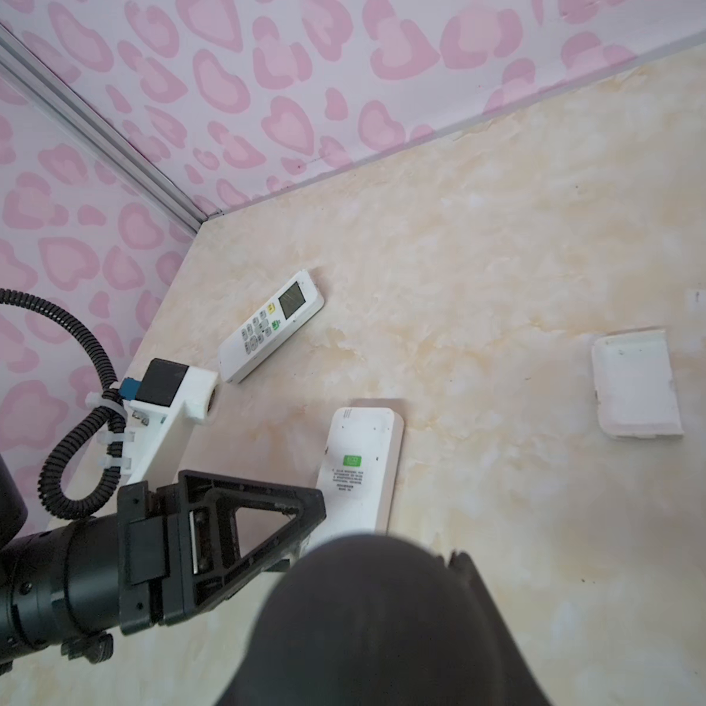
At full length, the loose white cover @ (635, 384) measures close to 2.3in.
